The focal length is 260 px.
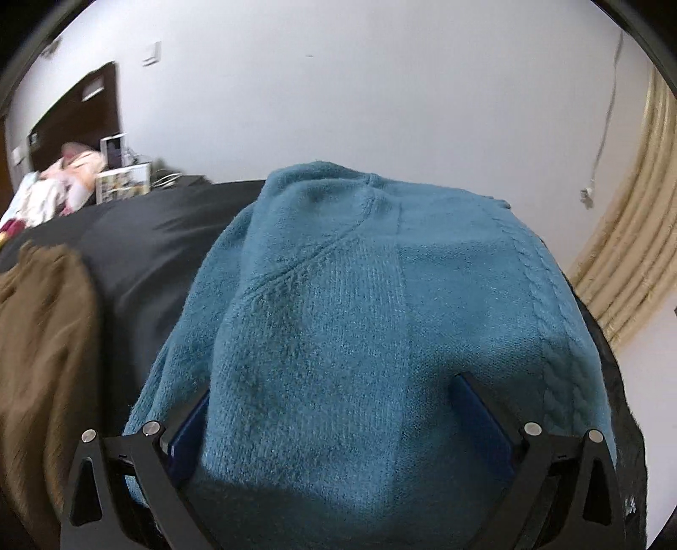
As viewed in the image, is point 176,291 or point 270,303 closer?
point 270,303

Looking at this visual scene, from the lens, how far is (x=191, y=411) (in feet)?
0.25

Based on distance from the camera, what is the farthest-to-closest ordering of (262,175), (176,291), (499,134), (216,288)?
(262,175) → (499,134) → (176,291) → (216,288)

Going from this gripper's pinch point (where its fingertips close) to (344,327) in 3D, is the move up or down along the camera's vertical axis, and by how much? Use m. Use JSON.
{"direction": "up", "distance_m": 0.024}

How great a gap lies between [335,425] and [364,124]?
715 millimetres

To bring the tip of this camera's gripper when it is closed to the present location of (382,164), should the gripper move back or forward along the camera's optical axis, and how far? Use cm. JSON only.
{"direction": "forward", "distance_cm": 52.9}

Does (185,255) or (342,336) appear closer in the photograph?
(342,336)

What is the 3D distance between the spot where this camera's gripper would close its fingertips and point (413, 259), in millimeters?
70

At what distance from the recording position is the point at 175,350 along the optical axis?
0.10 m

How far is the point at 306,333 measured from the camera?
0.10m

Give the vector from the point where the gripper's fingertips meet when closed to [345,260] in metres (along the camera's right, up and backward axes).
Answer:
(0.001, 0.055, 0.000)

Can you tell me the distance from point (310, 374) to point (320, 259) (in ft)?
0.18

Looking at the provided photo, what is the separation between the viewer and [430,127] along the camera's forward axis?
550 millimetres

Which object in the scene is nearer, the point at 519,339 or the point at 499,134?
the point at 519,339

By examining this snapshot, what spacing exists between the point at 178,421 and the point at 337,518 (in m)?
0.07

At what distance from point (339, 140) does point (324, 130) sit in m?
0.05

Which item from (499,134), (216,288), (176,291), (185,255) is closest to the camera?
(216,288)

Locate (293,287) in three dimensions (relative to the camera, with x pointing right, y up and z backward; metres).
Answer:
(-0.021, 0.005, -0.113)

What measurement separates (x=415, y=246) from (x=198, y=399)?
0.13 meters

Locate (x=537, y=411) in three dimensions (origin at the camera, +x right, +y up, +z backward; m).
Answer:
(0.095, -0.055, -0.092)

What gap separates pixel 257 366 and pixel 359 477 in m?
0.06

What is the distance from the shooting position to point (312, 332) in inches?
4.11

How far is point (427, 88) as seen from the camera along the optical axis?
472mm

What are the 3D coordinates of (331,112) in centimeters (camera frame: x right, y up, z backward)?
(-2.7, 49.9, -57.3)

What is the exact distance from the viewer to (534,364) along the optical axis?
100 mm

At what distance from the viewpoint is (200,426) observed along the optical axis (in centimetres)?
7.5

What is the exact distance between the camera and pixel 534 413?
91 mm
